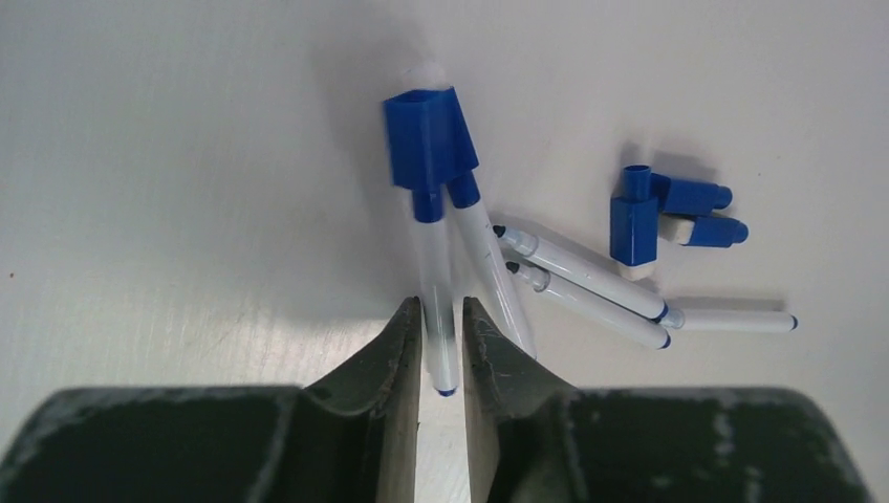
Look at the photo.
Q: Tell me how far it is between the thin white pen at pixel (757, 322) and the blue pen cap at pixel (634, 204). (in cm)
A: about 10 cm
Q: How far is the blue pen cap at pixel (634, 204) from where the picture was taken, in cm?
A: about 16 cm
Q: what length is the blue pen cap at pixel (634, 204)
(in cm)
A: about 4 cm
Q: What distance separates the thin white pen at pixel (757, 322) from the camera, in cm?
A: about 21 cm
